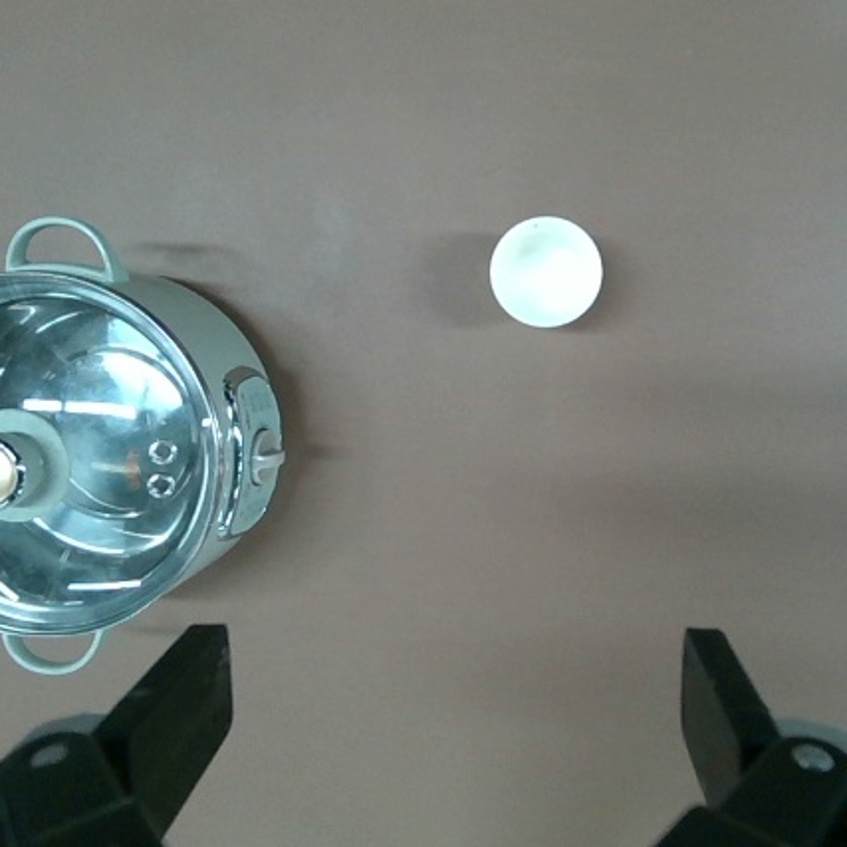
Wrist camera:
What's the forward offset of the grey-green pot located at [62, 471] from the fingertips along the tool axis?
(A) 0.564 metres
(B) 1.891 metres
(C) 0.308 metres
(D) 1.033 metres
(C)
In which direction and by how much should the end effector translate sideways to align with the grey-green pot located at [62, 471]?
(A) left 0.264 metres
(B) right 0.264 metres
(A)
